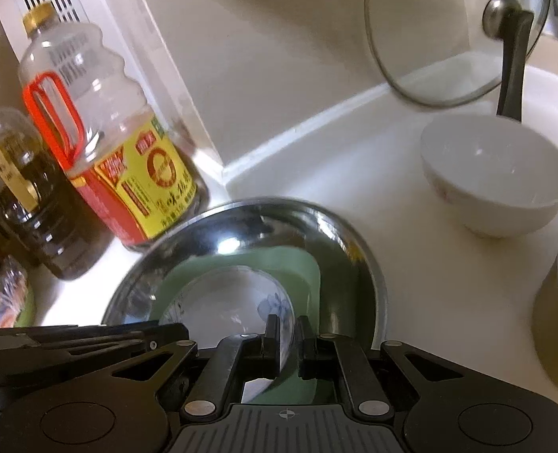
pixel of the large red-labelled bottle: 109,135
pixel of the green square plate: 287,263
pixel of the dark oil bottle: 29,199
